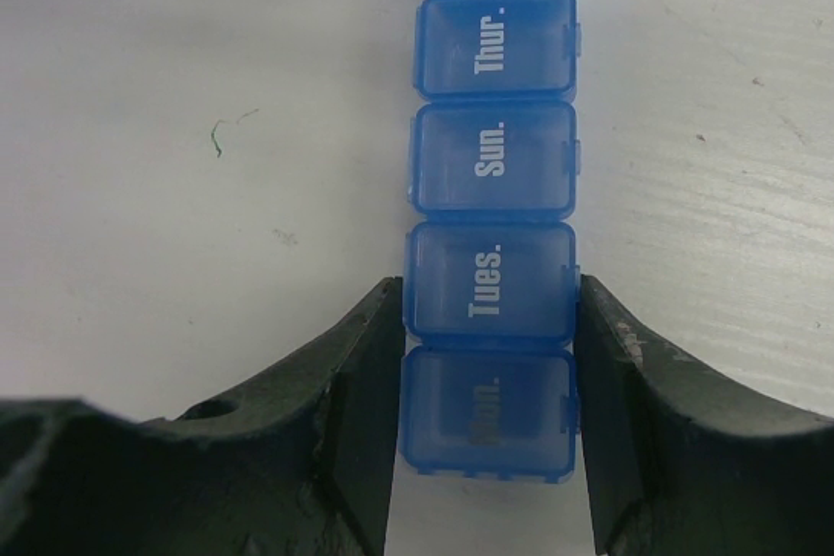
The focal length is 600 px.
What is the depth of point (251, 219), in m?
0.172
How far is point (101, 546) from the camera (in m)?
0.039
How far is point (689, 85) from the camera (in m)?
0.159
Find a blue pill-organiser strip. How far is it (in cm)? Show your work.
Pixel: (495, 415)
Endpoints: (487, 475), (491, 352)
Size in the image = √((491 - 487)² + (475 - 352)²) = 123 px
Actual size ≈ 2.6 cm
Depth = focal length × actual size / size in the image = 600 × 2.6 / 123 = 12.7 cm
